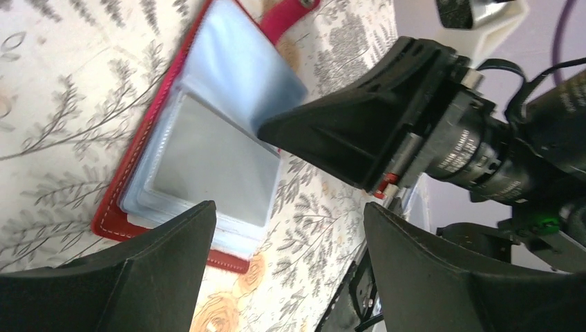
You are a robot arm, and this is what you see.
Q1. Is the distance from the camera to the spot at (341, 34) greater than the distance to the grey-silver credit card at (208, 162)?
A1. yes

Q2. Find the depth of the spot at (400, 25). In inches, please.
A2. It's 20.0 inches away.

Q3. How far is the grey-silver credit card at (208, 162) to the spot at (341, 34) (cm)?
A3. Estimated: 23.4 centimetres.

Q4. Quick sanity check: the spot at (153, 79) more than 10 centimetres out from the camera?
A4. yes

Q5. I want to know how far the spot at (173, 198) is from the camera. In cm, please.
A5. Roughly 14.9 centimetres.

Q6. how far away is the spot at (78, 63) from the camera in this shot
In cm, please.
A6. 12.4 centimetres or so.

